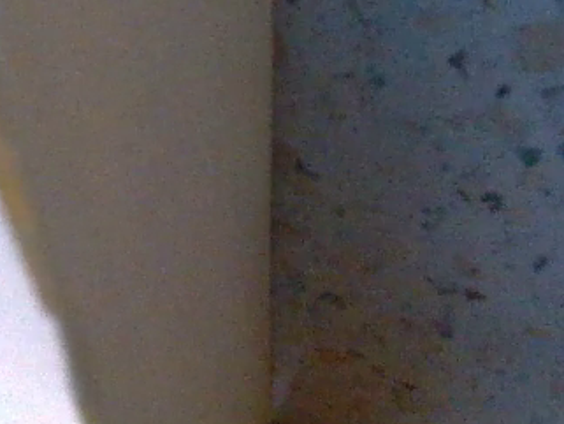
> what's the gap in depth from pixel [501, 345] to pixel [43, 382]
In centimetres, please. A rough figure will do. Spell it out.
three centimetres
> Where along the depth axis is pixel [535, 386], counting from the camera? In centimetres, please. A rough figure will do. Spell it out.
seven centimetres
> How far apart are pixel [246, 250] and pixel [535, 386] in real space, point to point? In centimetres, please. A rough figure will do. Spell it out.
three centimetres
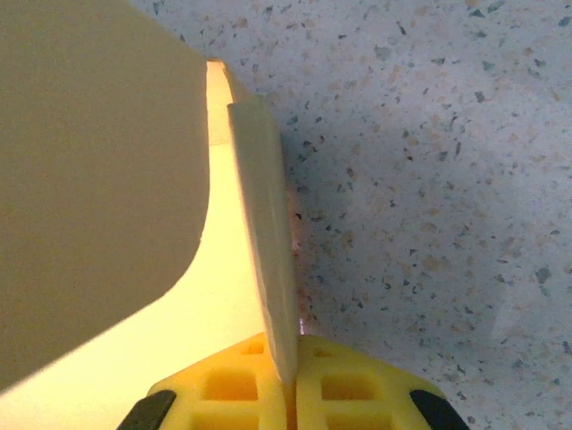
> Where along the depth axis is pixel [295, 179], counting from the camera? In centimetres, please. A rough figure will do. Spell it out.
eleven centimetres
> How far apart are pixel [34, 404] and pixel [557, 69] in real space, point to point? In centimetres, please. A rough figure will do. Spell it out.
twenty centimetres
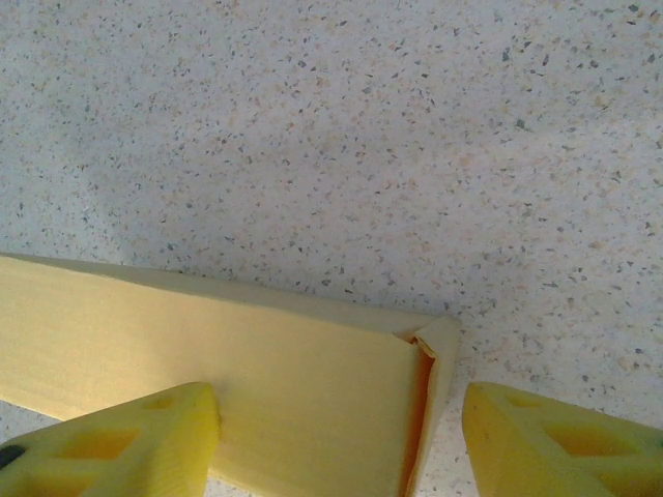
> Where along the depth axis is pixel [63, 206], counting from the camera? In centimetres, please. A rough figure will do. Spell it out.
twenty-seven centimetres
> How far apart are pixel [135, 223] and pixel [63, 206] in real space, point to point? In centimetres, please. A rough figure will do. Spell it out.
six centimetres
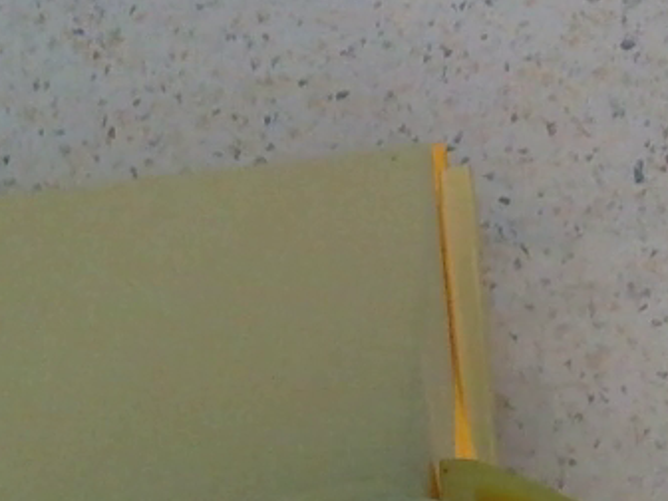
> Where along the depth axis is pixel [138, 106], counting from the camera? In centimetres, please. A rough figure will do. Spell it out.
twenty-two centimetres
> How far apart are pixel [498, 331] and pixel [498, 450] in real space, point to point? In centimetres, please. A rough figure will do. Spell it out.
three centimetres
